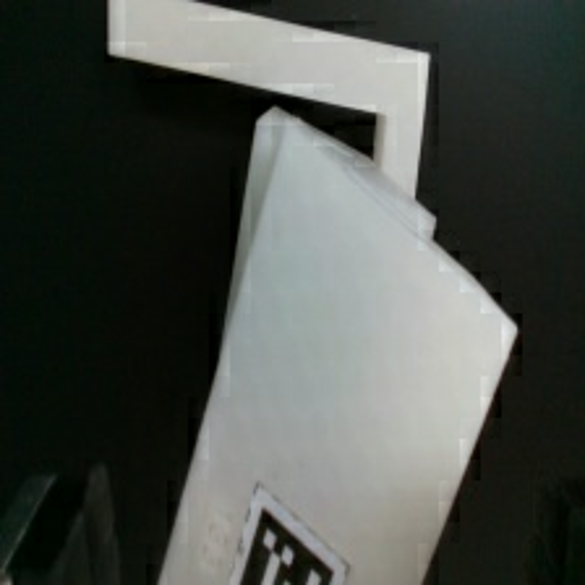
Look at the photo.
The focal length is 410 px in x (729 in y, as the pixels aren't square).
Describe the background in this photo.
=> The background is plain and very dark, almost black.
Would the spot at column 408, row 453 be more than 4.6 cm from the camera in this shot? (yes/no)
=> yes
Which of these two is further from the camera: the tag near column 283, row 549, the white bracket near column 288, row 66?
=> the white bracket
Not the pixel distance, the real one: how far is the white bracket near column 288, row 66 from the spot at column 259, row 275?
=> approximately 14.2 cm
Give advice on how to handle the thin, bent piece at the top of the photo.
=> Grip it gently along its flat sides and avoid twisting or bending it.
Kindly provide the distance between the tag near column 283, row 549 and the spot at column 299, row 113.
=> approximately 17.8 cm
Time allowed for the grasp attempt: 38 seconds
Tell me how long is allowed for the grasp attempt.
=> 38 seconds
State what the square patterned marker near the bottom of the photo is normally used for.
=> Camera identification and position tracking
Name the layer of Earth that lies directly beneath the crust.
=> The mantle
